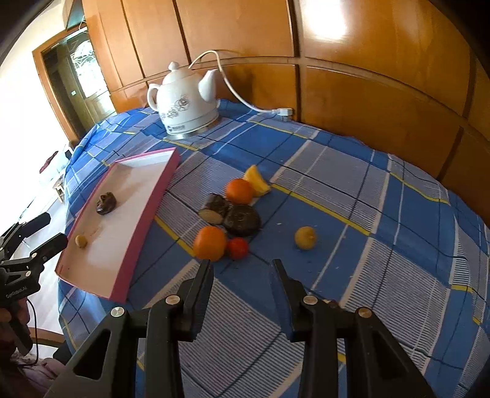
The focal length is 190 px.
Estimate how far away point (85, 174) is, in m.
0.460
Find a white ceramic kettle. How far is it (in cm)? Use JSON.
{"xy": [184, 105], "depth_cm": 36.2}
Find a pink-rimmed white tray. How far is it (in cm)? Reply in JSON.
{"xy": [101, 268], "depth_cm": 22.6}
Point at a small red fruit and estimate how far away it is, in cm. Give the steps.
Pixel: (237, 246)
Edge pixels: (226, 248), (248, 248)
Span in the image = 248 - 226 = 22 px
Real span ≈ 2.4 cm
Depth = focal length * real span / span in the image = 190 * 2.4 / 22 = 20.7 cm
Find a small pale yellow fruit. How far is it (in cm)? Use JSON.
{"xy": [305, 237], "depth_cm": 20.5}
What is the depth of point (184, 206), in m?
0.280
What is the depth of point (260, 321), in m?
0.172
